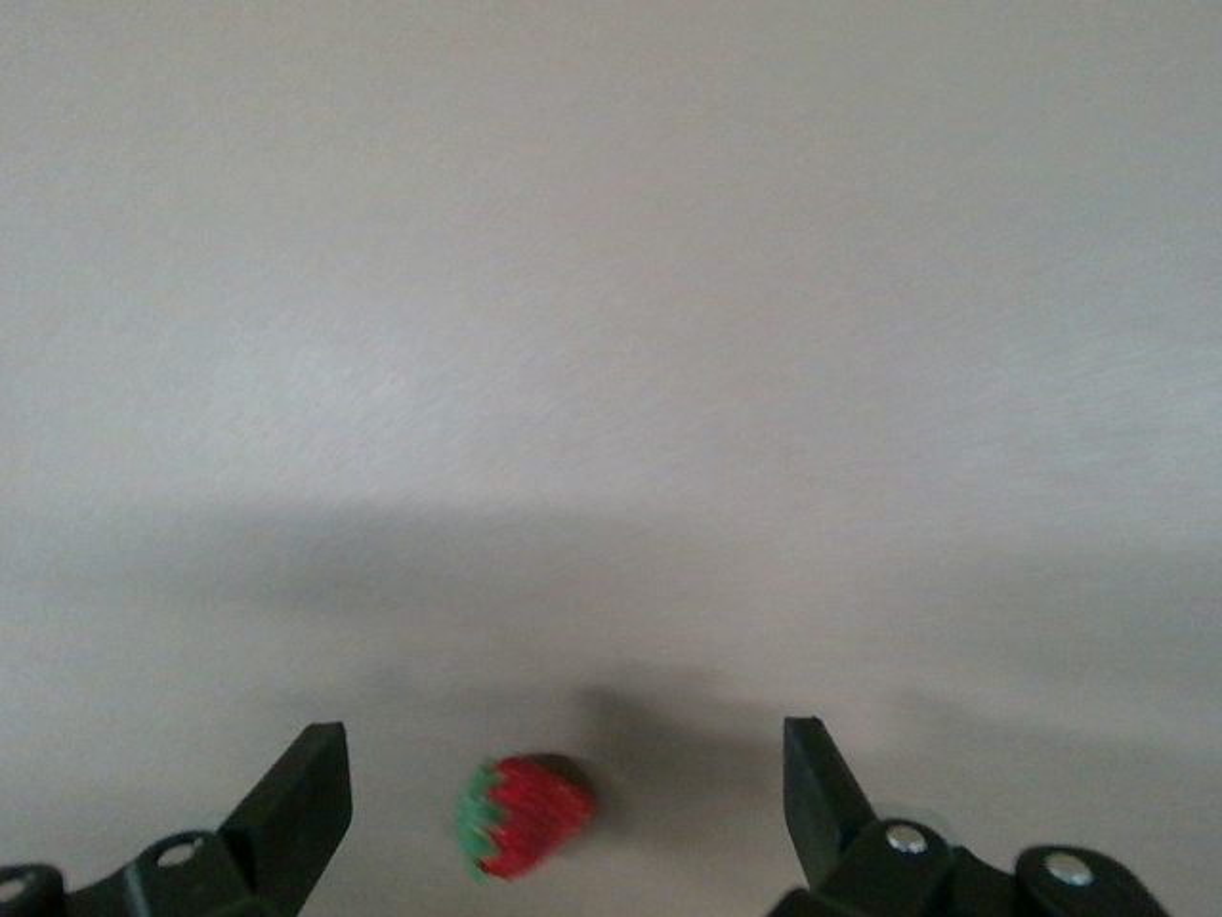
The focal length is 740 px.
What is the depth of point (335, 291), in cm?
23.9
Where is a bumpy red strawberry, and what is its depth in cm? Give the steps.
Location: (520, 810)
Opposite edges: (468, 858), (555, 772)
Apparent span = √((555 - 468)² + (858 - 772)²) = 122 px
Physical span ≈ 3.2 cm
Distance from the camera = focal length · physical span / apparent span = 740 · 3.2 / 122 = 19.4 cm
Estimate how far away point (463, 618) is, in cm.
22.5
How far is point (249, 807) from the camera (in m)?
0.116
